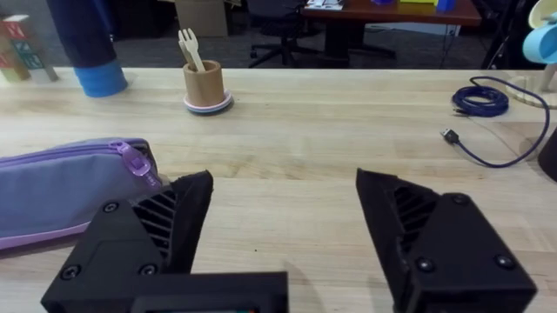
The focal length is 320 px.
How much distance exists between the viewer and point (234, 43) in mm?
3067

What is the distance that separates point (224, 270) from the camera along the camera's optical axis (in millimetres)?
312

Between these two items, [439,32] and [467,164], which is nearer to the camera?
[467,164]

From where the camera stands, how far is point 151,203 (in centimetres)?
14.8

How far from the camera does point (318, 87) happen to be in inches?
23.02

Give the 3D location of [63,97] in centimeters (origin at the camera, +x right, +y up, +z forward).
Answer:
(-39.6, 9.8, 57.4)

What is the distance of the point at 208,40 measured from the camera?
3.121 m

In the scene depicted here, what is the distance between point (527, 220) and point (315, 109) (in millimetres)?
313

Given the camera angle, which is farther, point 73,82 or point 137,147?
point 73,82

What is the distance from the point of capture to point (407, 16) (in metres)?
1.227

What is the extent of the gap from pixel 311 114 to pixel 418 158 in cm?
17.6

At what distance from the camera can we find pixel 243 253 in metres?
0.324

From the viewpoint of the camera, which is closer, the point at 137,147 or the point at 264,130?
the point at 137,147

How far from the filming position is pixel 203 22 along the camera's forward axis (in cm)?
309.8

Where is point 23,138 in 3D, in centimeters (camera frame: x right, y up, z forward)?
(-39.2, 2.0, 48.2)

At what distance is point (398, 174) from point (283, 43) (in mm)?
2367

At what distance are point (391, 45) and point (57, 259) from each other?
122.31 inches
